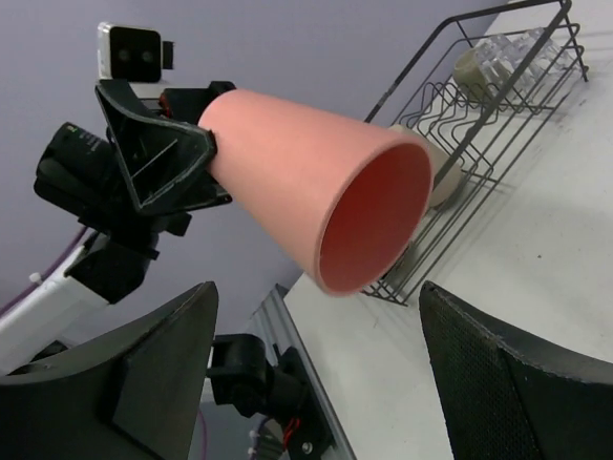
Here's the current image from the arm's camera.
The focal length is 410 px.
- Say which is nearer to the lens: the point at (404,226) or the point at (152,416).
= point at (152,416)
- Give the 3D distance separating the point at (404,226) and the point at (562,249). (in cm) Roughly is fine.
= 27
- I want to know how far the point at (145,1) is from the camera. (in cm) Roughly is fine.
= 63
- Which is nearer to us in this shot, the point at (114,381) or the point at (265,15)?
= point at (114,381)
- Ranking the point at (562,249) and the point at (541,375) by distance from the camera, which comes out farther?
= point at (562,249)
